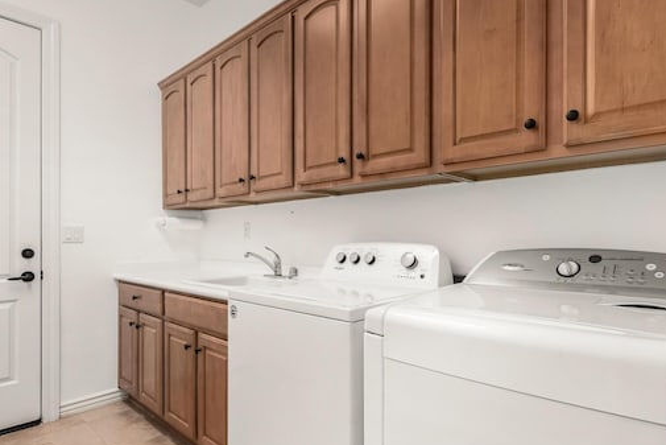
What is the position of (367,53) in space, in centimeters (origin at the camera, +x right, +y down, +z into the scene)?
(14, -66, 159)

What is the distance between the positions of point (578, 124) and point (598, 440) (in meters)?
0.81

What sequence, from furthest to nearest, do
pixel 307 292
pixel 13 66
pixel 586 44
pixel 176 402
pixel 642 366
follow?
pixel 13 66 > pixel 176 402 > pixel 307 292 > pixel 586 44 > pixel 642 366

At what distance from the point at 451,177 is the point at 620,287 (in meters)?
0.65

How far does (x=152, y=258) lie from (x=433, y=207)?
2.13m

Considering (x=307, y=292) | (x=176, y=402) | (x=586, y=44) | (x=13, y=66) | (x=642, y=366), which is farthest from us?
(x=13, y=66)

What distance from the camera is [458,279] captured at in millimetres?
1610

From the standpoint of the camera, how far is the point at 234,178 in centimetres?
225

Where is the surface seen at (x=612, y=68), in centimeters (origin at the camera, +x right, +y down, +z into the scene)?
(73, -40, 104)

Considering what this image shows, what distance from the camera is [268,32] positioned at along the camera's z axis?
2.03 m

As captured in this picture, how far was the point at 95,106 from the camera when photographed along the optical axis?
2.69 metres

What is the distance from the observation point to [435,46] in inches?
55.2

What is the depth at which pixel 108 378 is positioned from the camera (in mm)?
2648

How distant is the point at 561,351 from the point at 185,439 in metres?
2.02

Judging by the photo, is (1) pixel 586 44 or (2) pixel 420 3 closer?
(1) pixel 586 44

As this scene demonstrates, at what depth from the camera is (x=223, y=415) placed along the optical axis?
1.67 m

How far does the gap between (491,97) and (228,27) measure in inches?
89.8

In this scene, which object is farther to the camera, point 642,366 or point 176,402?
point 176,402

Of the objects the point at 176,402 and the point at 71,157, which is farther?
the point at 71,157

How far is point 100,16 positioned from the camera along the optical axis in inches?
107

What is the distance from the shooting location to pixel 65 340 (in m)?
2.49

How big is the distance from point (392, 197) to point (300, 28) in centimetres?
89

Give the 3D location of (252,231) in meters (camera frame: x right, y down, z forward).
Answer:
(-0.53, 0.06, 2.61)
